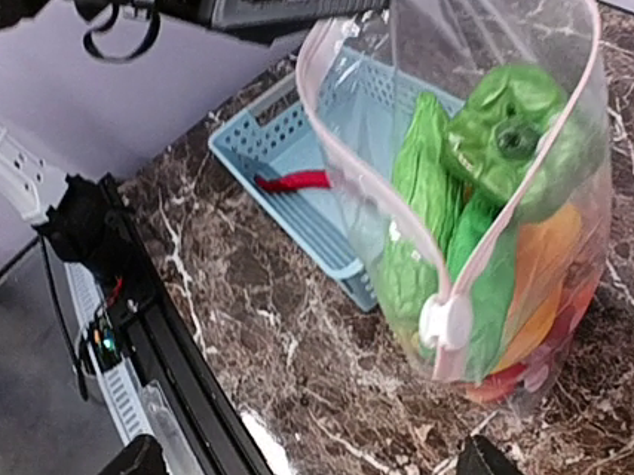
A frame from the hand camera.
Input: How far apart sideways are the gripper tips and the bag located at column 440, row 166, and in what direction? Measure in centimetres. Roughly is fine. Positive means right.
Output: +6
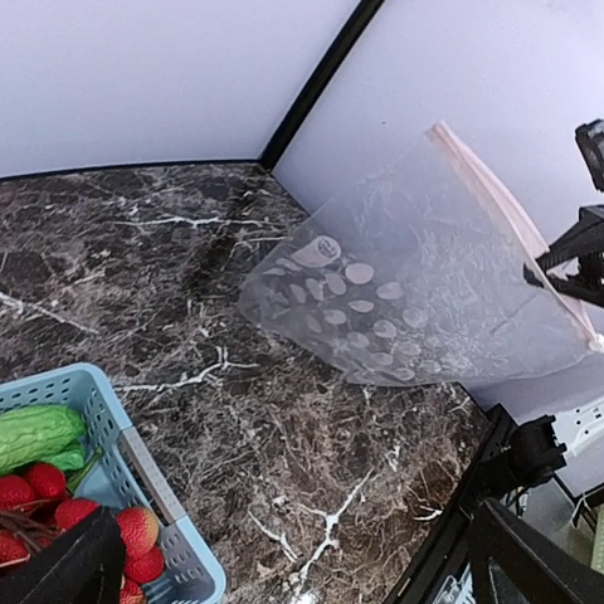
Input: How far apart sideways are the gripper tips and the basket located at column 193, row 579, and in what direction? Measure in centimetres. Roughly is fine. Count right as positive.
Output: -7
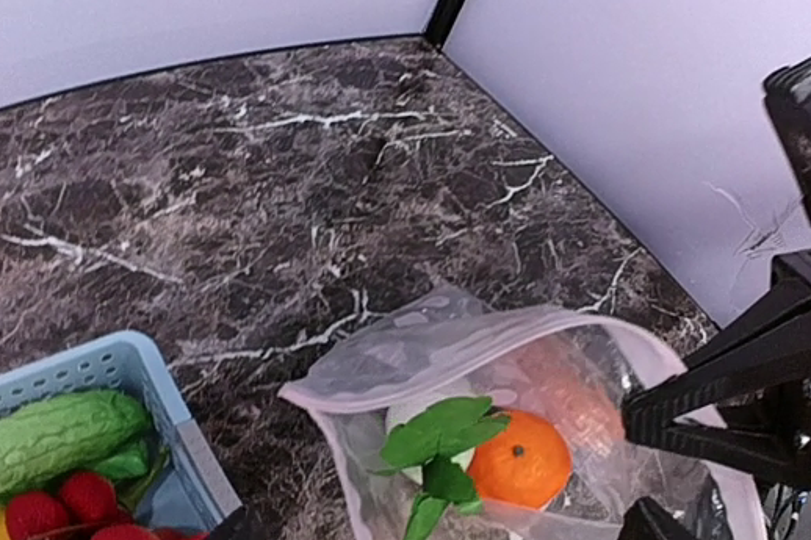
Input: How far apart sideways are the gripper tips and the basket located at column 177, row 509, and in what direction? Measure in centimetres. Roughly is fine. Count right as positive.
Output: -17
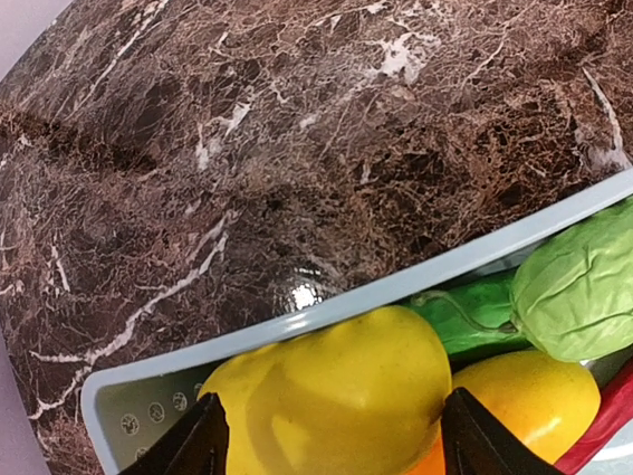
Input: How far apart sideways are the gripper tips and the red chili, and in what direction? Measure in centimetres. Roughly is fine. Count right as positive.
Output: +12
